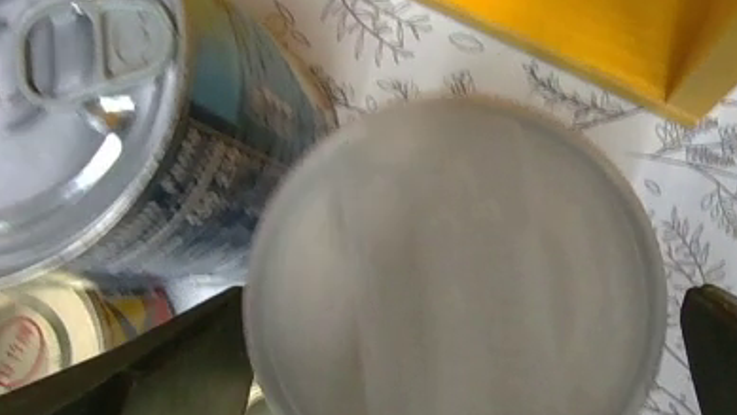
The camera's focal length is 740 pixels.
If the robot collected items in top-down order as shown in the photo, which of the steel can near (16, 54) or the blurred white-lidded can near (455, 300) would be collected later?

The blurred white-lidded can.

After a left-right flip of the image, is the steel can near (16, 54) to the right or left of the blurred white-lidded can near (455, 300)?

Right.

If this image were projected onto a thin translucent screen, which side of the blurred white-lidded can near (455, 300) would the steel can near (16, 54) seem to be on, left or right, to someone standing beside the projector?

Left.

